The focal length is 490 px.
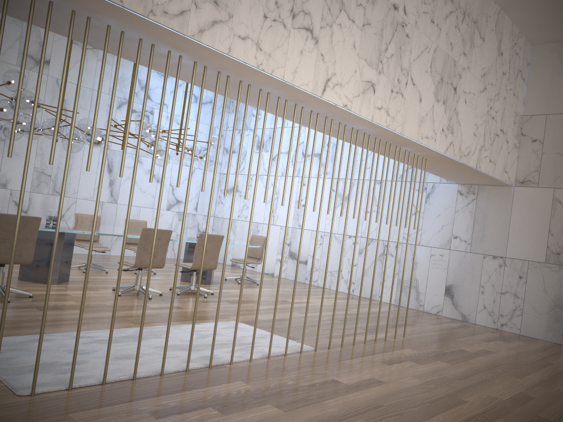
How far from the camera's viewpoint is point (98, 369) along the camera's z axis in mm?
3673

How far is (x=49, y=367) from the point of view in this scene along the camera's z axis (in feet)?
11.7

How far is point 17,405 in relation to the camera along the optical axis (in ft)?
9.59

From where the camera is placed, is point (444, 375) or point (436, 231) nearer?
point (444, 375)

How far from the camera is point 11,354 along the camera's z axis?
3764 mm

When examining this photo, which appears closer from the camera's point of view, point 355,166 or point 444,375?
point 444,375

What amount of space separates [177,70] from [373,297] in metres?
7.57

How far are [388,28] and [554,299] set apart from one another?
5.41 meters

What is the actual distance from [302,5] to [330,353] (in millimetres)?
3462

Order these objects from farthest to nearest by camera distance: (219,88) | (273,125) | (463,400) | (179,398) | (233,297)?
(273,125), (233,297), (219,88), (463,400), (179,398)

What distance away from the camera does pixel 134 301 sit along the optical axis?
6.55 m

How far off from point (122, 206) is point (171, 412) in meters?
9.36

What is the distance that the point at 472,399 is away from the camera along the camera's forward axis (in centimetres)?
426

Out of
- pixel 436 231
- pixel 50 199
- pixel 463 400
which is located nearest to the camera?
pixel 463 400

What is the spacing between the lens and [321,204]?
5.05 meters

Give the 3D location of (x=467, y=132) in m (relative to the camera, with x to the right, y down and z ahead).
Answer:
(2.62, -1.11, 6.88)

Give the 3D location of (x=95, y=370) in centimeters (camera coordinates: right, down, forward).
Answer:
(-140, 119, 365)

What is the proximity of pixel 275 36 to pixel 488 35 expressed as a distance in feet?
14.9

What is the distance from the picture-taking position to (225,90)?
4018 millimetres

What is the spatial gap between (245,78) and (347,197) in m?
6.92

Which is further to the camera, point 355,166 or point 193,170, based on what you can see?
point 193,170

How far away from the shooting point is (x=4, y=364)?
3530 mm

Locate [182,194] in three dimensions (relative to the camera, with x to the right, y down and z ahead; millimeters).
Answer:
(-2658, -449, 13061)
